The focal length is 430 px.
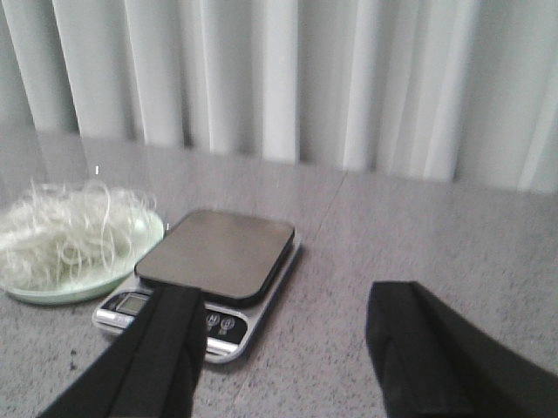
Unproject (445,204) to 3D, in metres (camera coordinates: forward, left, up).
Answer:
(0.635, -0.249, -0.008)

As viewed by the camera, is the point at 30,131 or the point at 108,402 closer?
the point at 108,402

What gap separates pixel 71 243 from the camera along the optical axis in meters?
0.463

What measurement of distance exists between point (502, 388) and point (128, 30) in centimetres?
84.3

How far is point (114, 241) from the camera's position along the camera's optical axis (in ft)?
1.619

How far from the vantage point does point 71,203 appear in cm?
48.6

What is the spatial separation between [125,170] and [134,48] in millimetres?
222

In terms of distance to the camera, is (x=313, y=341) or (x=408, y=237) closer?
(x=313, y=341)

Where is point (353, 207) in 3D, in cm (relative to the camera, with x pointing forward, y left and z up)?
(62.8, -11.3, -1.3)

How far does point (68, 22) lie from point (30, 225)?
49.4 centimetres

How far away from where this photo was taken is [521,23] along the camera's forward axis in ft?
1.994

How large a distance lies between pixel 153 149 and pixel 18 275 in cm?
43.0

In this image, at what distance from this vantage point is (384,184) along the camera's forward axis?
697 millimetres

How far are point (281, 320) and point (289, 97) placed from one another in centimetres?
43.4

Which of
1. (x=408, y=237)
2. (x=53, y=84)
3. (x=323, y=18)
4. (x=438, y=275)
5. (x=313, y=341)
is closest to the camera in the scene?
(x=313, y=341)

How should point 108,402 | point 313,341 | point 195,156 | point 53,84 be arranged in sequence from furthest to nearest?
point 53,84
point 195,156
point 313,341
point 108,402

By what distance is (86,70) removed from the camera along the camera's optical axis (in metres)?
0.843

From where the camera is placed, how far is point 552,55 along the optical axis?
0.608 m

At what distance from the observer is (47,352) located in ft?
1.273

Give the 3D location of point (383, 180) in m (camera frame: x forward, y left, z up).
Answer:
(0.710, -0.177, 0.030)

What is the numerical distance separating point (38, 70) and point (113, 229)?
0.574 meters

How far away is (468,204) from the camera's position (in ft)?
2.083

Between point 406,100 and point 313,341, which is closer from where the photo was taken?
point 313,341
